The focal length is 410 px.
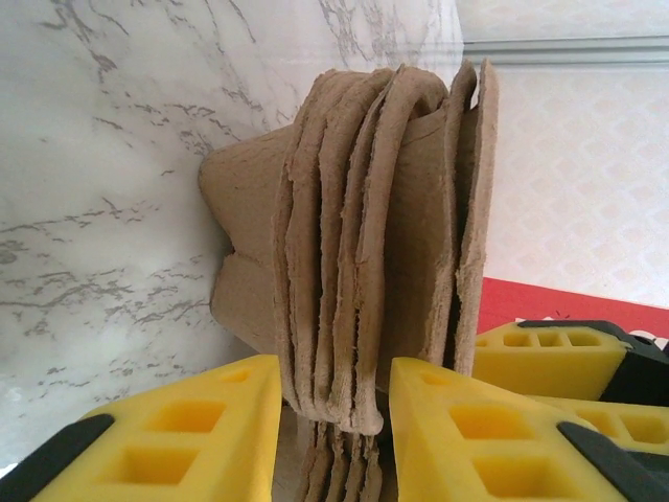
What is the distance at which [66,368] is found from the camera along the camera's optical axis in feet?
0.304

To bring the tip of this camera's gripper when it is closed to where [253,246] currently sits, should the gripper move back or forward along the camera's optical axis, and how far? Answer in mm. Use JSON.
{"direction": "forward", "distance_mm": 20}

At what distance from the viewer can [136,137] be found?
10.1cm

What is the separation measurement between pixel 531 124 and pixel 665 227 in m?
0.263

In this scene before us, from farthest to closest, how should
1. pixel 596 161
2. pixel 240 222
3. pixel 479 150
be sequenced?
pixel 596 161 → pixel 240 222 → pixel 479 150

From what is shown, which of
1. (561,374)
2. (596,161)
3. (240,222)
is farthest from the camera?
(596,161)

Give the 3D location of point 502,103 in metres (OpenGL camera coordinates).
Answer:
(0.295, 0.255, -0.710)

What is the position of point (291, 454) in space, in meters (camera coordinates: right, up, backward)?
(-0.014, -0.069, -0.138)

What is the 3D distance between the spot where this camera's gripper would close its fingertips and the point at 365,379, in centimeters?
0.7

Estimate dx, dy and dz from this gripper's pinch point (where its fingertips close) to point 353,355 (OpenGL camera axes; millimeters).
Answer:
(4, 5, 0)

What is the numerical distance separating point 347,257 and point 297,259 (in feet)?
0.043

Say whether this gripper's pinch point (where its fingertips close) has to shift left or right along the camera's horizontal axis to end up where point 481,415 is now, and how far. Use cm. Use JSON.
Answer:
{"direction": "right", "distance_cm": 2.5}

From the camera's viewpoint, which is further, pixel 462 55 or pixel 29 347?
pixel 462 55

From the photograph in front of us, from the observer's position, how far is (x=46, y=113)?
3.16 inches

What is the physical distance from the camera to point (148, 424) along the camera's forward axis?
6.3cm

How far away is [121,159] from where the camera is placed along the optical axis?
0.098 m

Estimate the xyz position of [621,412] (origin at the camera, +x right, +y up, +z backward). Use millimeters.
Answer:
(82, -47, -116)

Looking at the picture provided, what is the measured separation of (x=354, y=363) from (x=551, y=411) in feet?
0.140

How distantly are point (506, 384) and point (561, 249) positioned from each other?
2.068 ft

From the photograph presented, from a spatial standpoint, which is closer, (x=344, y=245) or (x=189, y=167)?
(x=344, y=245)

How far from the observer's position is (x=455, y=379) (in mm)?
78

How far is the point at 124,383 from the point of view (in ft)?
0.358

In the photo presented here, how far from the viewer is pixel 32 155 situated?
7.9cm

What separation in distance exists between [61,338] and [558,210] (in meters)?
0.753

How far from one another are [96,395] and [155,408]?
47mm

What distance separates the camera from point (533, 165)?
700 mm

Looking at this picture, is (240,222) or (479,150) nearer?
(479,150)
